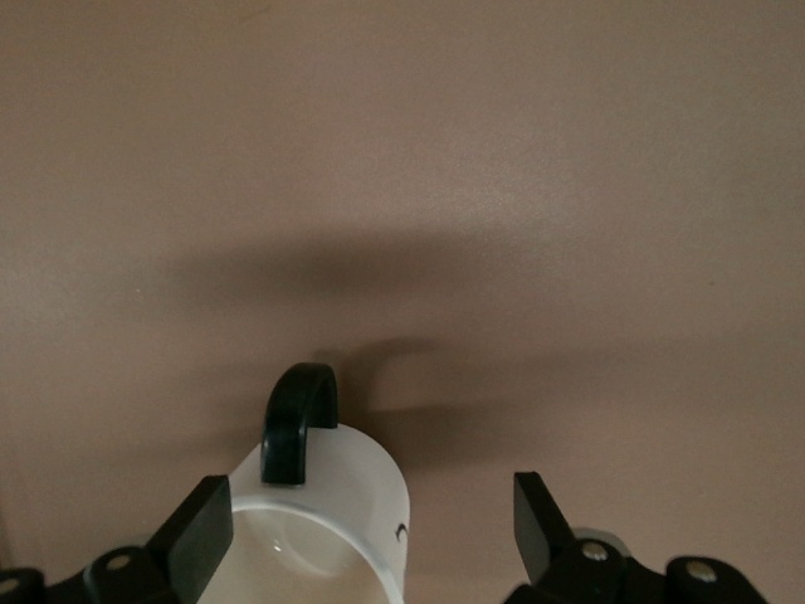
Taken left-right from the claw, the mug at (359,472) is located 0.3 inches to the left.
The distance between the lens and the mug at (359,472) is 8.2 inches.
